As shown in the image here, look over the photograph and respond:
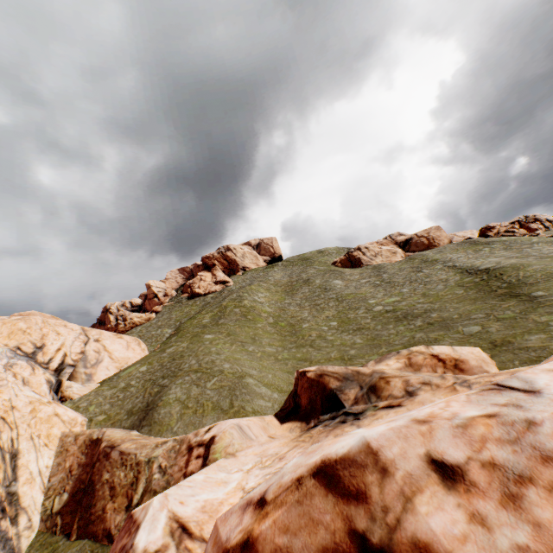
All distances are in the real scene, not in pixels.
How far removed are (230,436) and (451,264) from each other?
39260mm

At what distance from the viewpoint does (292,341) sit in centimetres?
2964

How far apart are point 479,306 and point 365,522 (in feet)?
86.5

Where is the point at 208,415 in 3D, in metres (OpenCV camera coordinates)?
(-4.00, 8.18, 16.31)

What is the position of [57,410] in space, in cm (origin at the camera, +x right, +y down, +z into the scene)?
(-1395, 856, 1761)

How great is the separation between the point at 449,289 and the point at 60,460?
36200mm

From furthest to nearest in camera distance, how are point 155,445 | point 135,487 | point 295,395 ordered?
point 295,395 > point 155,445 > point 135,487

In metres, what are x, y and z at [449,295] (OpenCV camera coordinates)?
(18.19, 2.04, 29.03)

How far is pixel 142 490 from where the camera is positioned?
11.5 metres

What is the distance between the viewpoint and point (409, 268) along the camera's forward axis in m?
46.2

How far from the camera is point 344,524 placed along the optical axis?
2963mm

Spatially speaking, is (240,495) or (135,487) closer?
(240,495)

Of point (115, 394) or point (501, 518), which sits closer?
point (501, 518)

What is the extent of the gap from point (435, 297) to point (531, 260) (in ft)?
33.8

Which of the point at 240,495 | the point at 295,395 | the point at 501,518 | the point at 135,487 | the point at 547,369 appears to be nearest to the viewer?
the point at 501,518

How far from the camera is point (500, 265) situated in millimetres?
29906

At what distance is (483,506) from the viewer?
284 cm

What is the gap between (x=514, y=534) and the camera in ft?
8.76

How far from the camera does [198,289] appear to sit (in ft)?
244

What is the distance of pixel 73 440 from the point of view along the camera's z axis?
16312 millimetres

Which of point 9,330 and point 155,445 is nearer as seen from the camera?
point 155,445

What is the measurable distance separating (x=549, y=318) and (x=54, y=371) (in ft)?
117

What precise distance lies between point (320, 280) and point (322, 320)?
68.7 feet
